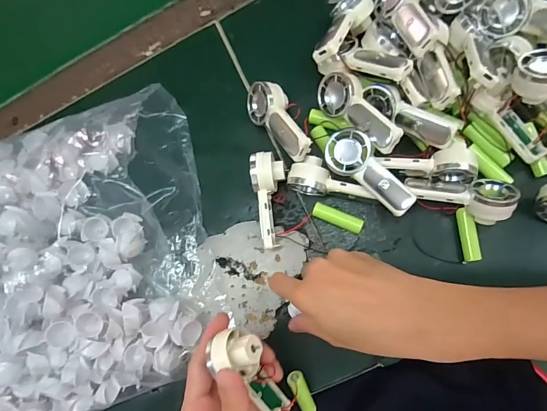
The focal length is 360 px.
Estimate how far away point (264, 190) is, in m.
0.330
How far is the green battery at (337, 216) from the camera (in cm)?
34.8
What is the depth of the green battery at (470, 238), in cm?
32.9
